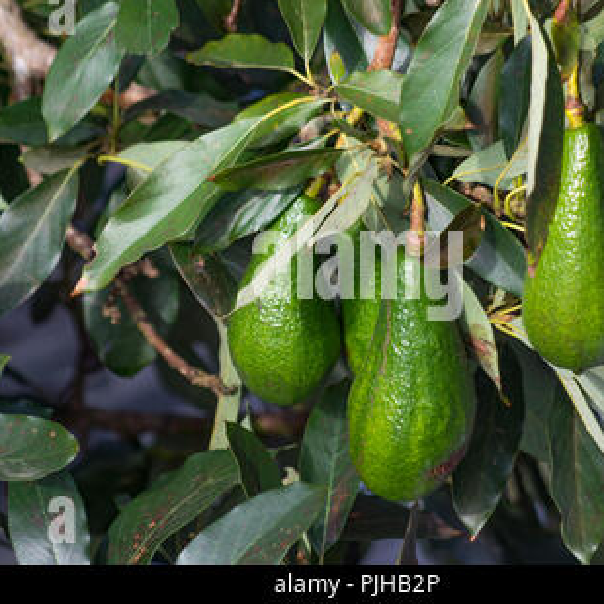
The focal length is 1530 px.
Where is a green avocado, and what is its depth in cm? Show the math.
Position in the image: (409, 395)
Opposite edges: (403, 501), (419, 258)
Size in the image = sqrt((419 - 403)^2 + (501 - 258)^2) = 244 px
True size: about 14.5 cm
Depth = focal length * true size / size in the image = 1530 * 14.5 / 244 = 90.9 cm
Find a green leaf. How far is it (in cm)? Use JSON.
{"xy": [542, 139], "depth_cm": 81.0}
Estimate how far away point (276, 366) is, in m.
0.946
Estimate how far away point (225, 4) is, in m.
1.044
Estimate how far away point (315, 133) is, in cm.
95.4
